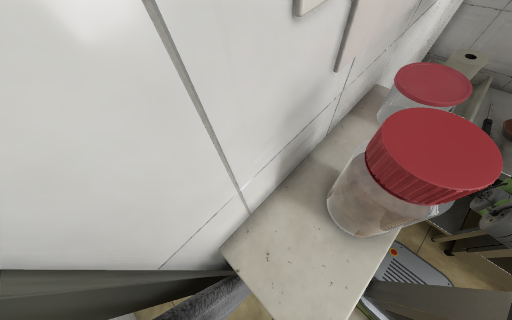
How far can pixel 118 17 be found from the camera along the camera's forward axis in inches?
2.61

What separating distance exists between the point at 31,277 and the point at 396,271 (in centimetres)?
149.1

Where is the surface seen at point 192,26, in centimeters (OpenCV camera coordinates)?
(-3.0, -6.3, 8.6)

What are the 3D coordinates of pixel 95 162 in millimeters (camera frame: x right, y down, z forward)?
(-79, 1, 89)

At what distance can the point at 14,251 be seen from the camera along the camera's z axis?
0.282 ft

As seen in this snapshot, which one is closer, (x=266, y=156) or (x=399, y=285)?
(x=266, y=156)

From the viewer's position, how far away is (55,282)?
0.346ft

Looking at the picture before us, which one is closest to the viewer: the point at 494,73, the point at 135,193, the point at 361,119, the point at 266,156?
the point at 135,193

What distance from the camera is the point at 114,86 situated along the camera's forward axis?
3.04 inches

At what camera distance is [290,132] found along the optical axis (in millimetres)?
250

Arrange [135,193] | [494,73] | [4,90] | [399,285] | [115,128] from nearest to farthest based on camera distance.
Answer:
[4,90]
[115,128]
[135,193]
[399,285]
[494,73]

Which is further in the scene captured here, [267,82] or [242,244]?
[242,244]

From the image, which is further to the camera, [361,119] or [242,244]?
[361,119]

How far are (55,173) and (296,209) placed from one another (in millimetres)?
310

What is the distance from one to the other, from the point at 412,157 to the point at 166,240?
0.235 m

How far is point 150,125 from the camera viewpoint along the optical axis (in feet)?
0.324

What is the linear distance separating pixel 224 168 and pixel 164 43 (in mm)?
114

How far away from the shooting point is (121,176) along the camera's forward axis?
0.104 metres

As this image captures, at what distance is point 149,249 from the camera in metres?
0.166

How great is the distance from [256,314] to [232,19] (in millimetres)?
1596

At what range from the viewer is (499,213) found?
0.470 metres

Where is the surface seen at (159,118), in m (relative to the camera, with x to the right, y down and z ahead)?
(-0.053, -0.023, 0.100)

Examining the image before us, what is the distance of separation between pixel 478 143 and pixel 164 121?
0.247 meters
